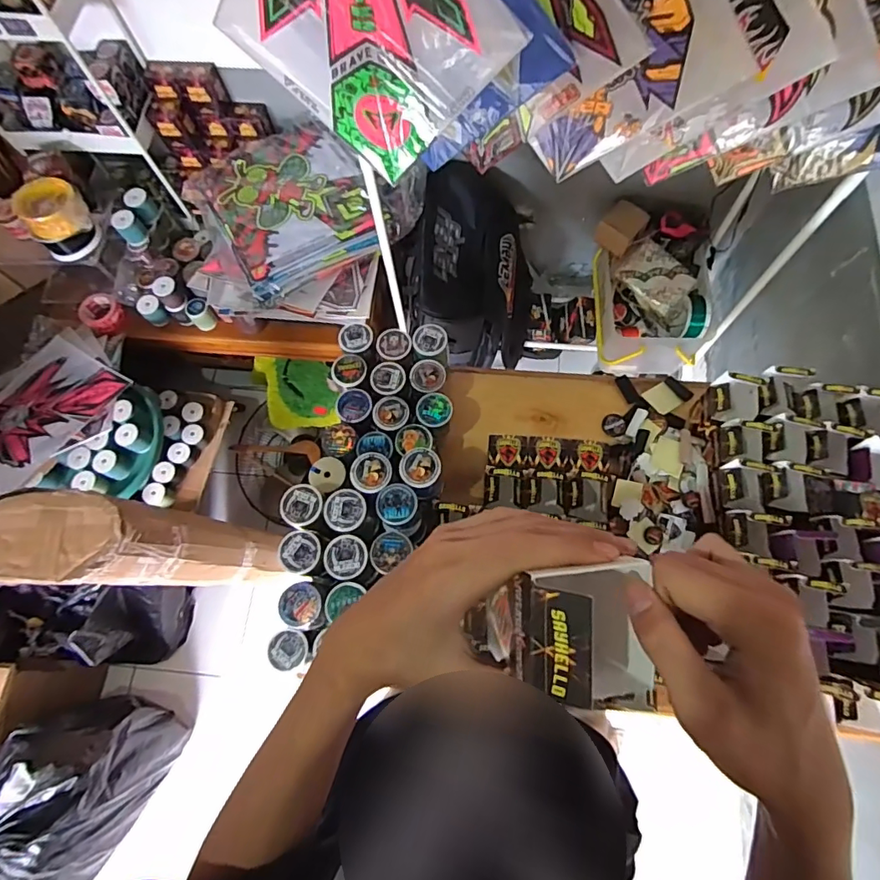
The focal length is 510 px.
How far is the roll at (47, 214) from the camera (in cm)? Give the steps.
Endpoints: (19, 221), (82, 197)
True span ≈ 15.7 cm
Span in the image = sqrt((82 - 19)^2 + (221 - 197)^2) = 67 px
Distance from the camera = focal length * true span / span in the image = 510 * 15.7 / 67 = 119.5 cm
